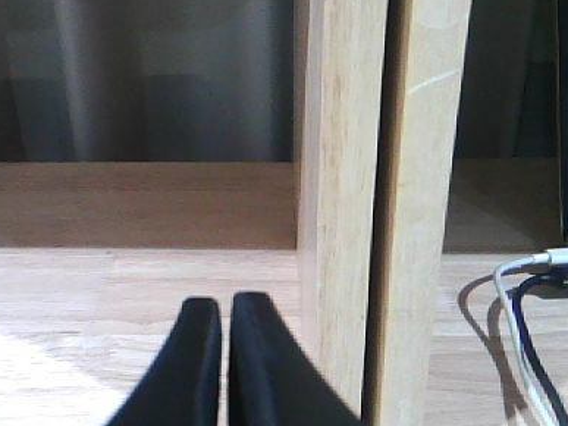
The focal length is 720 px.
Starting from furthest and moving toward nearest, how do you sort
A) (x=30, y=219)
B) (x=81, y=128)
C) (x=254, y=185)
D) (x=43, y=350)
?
(x=81, y=128) > (x=254, y=185) > (x=30, y=219) > (x=43, y=350)

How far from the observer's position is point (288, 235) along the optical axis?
471mm

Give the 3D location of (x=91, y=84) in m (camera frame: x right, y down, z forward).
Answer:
(-0.166, -0.111, 0.612)

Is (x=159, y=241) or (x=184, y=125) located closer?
(x=159, y=241)

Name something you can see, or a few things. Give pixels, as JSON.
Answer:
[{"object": "cables", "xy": [529, 343]}]

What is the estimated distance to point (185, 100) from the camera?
62.7 cm

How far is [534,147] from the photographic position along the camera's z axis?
0.62 meters

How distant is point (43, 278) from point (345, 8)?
0.29 metres

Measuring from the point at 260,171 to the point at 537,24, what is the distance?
0.24 meters

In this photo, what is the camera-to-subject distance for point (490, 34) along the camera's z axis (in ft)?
1.90

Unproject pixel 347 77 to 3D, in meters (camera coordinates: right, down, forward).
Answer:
(0.019, -0.041, 0.217)

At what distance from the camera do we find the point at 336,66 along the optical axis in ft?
0.70

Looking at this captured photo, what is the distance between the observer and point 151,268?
0.44 meters

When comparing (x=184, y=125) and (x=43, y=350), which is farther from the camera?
(x=184, y=125)

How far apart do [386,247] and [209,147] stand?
40.2 cm

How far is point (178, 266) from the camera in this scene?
1.447 feet

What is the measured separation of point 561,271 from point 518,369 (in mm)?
89

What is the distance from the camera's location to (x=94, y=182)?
539mm
